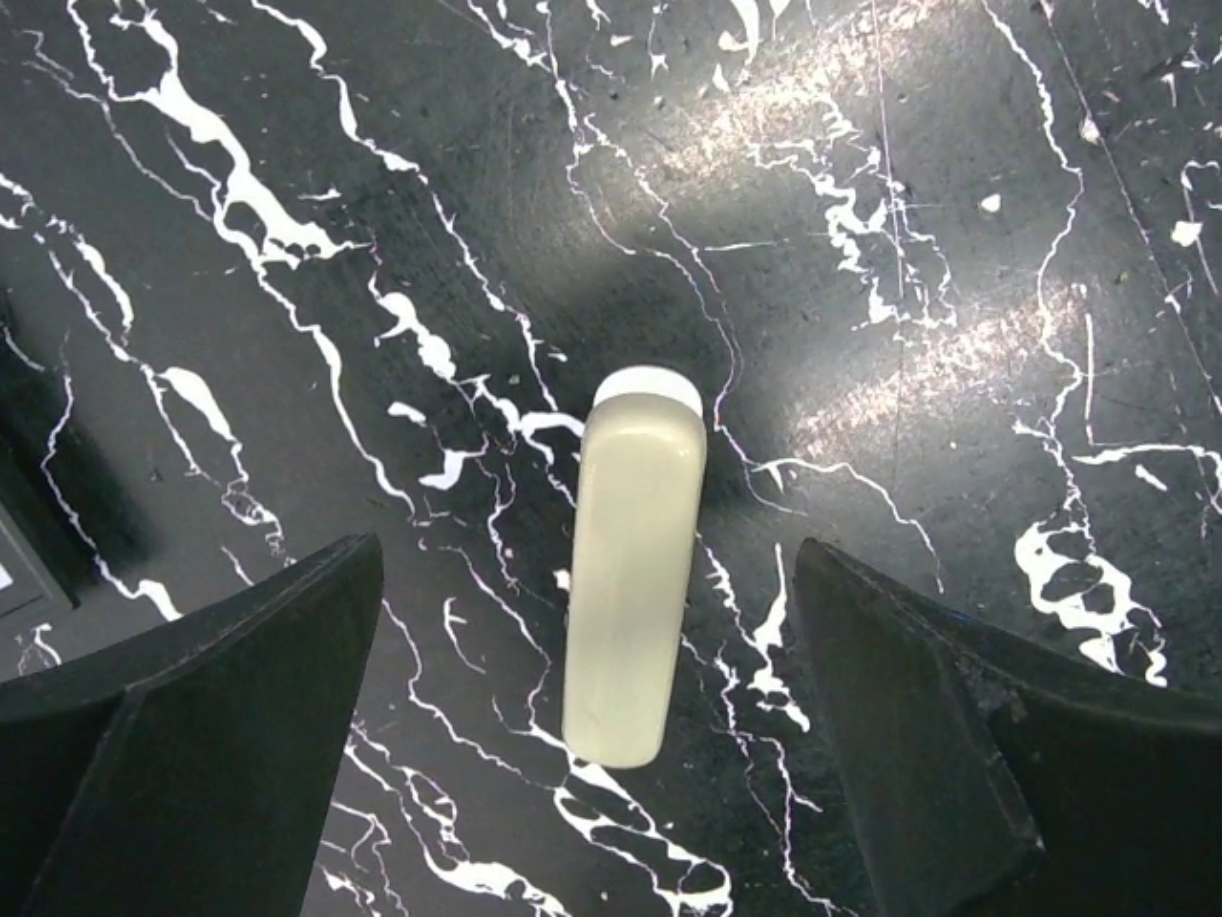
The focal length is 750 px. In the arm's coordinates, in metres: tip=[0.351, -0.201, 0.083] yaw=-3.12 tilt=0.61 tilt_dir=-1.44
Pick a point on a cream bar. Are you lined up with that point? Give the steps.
Cream bar: pixel (636, 574)
Spot straight below the gripper: (595, 520)
Error right in the image ≈ 0.010 m
Error up in the image ≈ -0.013 m
Image right, in the arm's axes = (cos(yaw), sin(yaw)) = (cos(-3.12), sin(-3.12)) = (-1.000, -0.022)
Image up, in the arm's axes = (-sin(yaw), cos(yaw)) = (0.022, -1.000)
Move = error right × image right + error up × image up = 0.010 × (-1.000, -0.022) + (-0.013) × (0.022, -1.000) = (-0.010, 0.013) m
New position = tip + move = (0.351, -0.201) + (-0.010, 0.013) = (0.341, -0.188) m
Length of the move = √((-0.010)² + 0.013²) = 0.016 m
Lined up (within 0.02 m)? 0.016 < 0.02, so yes
